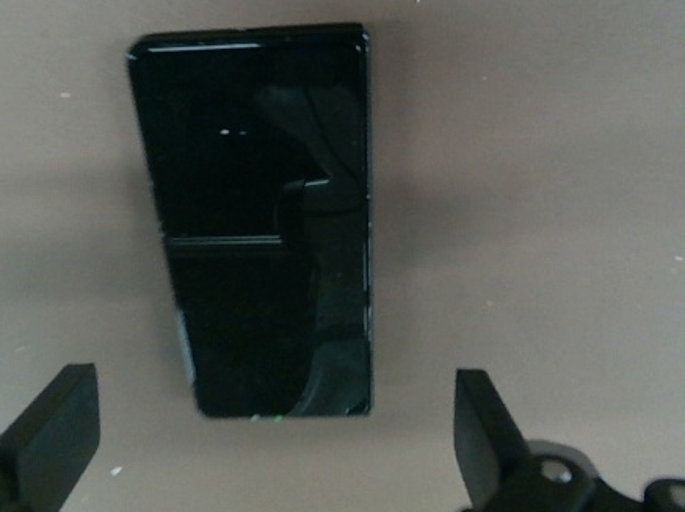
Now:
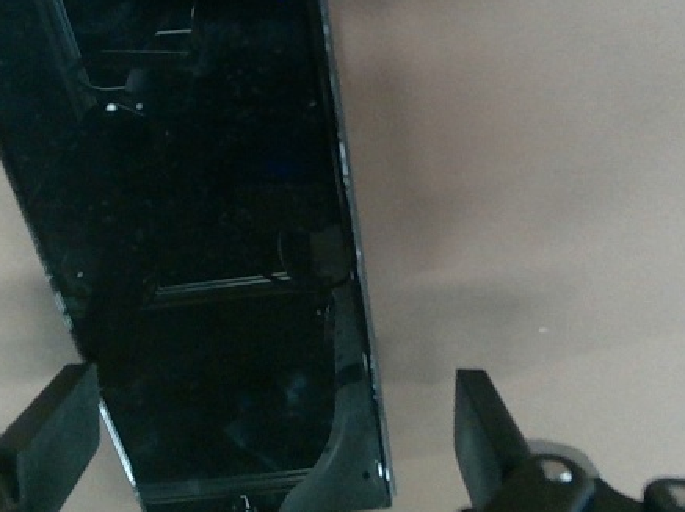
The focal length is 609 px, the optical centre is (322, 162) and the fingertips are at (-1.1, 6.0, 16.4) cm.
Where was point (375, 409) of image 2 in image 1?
[367, 350]
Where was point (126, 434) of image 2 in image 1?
[195, 344]
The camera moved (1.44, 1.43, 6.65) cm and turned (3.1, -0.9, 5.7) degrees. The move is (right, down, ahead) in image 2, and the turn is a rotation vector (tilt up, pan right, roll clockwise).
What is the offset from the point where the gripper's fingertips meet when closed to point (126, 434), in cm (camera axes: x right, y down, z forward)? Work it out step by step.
Same point in image 1: (195, 344)
Lens distortion: small
Without the rotation = (195, 344) rotated by (-3.1, 0.9, -5.7) degrees = (223, 391)
Parallax in x = 223 - 126 = 97 px
Pixels from centre = 223 - 322 = -99 px
Depth = (focal length * move right - pixels from centre * move ahead) / parallax = (609 * 1.44 - (-99) * 6.65) / 97 = (876.96 - (-658.35)) / 97 = 1535.31 / 97 = 15.8 cm
Right of the camera = (x - centre x) * depth / focal length = (126 - 322) * 15.8 / 609 = -5.1 cm
Down from the camera = (y - centre y) * depth / focal length = (434 - 162) * 15.8 / 609 = 7.1 cm
From the fingertips = (right, down, depth) - fingertips = (-5.1, 7.1, 15.8) - (-1.1, 6.0, 16.4) = (-4.0, 1.1, -0.6) cm
Between the fingers? maybe
